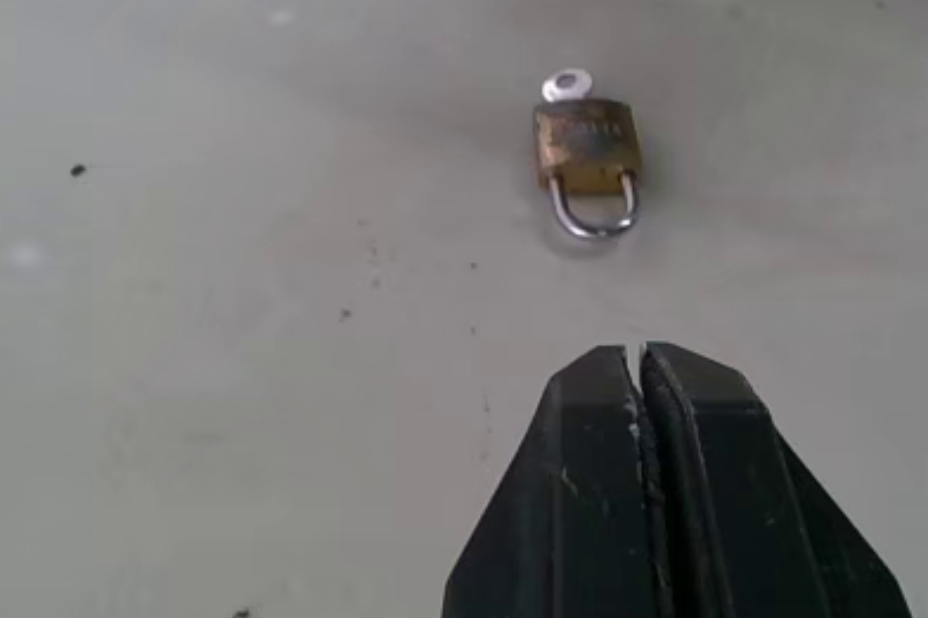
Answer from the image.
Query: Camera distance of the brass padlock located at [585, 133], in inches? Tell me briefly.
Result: The brass padlock located at [585, 133] sits 8.5 inches from the camera.
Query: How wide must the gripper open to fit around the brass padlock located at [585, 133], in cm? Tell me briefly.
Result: The brass padlock located at [585, 133] is approximately 2.3 centimetres in width.
